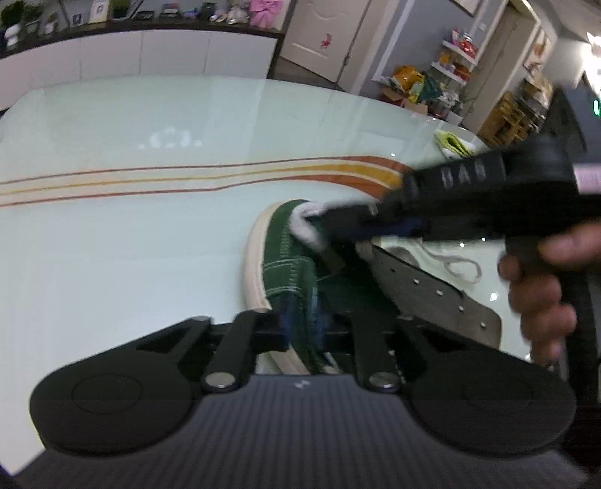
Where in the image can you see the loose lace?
[458,263]

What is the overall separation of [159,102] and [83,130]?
0.140 m

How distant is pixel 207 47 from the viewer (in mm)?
1245

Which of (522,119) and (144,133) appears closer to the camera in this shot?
(144,133)

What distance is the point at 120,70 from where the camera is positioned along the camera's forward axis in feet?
3.727

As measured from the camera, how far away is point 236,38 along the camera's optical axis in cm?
125.9

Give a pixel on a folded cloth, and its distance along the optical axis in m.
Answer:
(455, 145), 0.589 m

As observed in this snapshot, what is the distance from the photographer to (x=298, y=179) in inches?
13.43

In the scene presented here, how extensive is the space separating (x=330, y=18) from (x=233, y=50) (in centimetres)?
135.0

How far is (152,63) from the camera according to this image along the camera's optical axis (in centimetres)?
119.5

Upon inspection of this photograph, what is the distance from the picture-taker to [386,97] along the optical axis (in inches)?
87.81

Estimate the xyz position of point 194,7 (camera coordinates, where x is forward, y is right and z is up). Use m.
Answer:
(1.218, -0.666, 1.417)

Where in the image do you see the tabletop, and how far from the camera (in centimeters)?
(124,245), 20.9 centimeters

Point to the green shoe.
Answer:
(289, 259)

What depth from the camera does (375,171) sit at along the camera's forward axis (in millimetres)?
418

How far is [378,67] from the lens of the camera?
2.047m

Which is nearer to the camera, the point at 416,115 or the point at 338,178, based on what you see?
the point at 338,178

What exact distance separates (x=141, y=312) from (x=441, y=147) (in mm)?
683

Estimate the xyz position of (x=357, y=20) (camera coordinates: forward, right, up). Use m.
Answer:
(1.886, 0.493, 1.874)

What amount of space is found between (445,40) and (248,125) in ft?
8.700

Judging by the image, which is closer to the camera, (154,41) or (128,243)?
(128,243)
